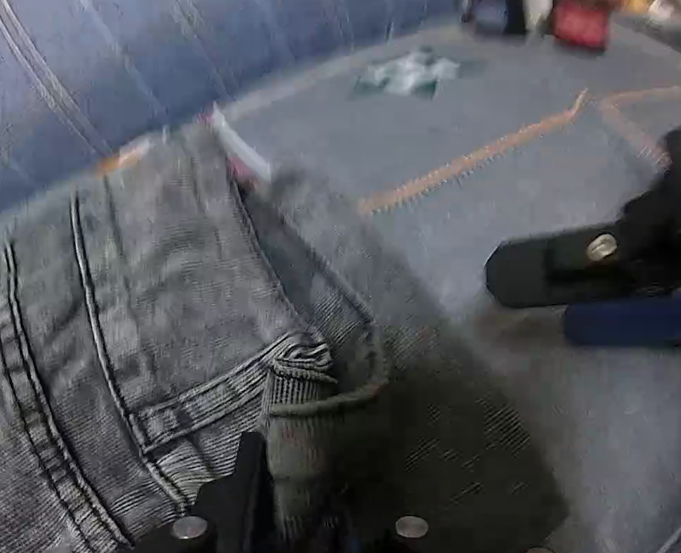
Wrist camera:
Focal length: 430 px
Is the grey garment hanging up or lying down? The grey garment is lying down on the surface.
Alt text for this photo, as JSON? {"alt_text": "Wrist-camera view of grey stitched denim-like fabric on a grey surface, with black gripper parts at the edge"}
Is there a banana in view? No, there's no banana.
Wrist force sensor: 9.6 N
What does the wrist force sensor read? The wrist force sensor reads 9.6 N.
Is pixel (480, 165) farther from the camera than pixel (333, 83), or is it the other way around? pixel (333, 83)
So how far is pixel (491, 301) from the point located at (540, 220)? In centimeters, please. 5.5 centimetres
